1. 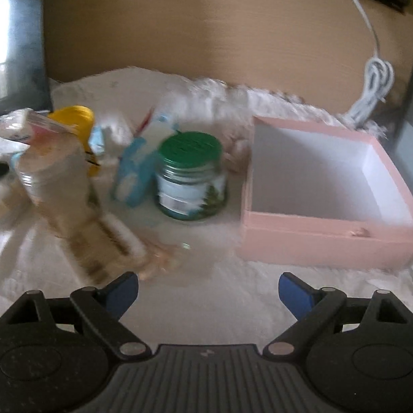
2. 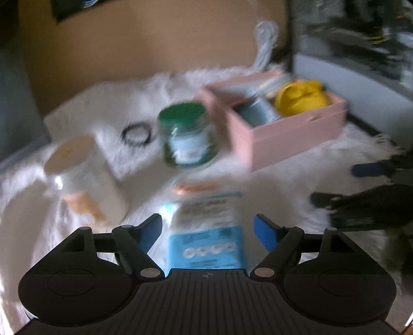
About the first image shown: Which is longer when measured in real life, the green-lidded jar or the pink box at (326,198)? the pink box
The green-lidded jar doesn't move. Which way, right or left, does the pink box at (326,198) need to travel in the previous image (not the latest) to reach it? left
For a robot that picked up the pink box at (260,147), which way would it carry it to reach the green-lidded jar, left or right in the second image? left
